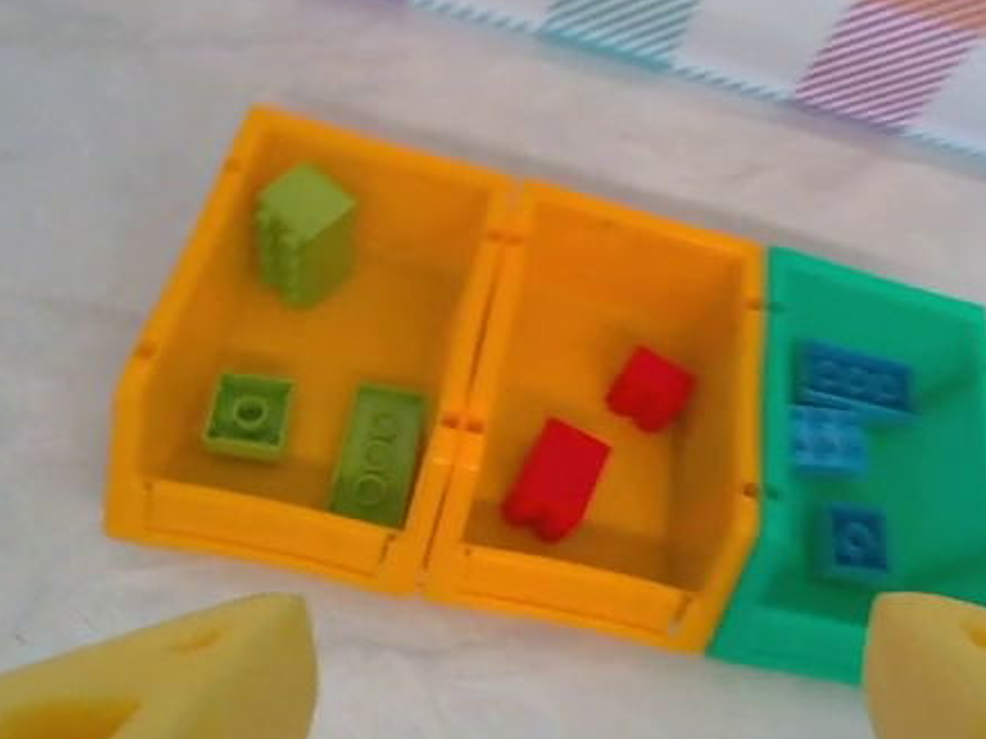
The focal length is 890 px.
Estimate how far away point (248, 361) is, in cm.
40.5
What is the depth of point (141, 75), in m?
0.470
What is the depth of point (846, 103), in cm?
61.0
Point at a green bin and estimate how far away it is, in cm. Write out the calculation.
Position in the image: (939, 506)
Edges: (857, 682), (917, 288)
Apparent size = sqrt((917 - 857)^2 + (682 - 288)^2) = 399 px
Actual size ≈ 18.3 cm
Distance = focal length * actual size / apparent size = 890 * 18.3 / 399 = 40.8 cm
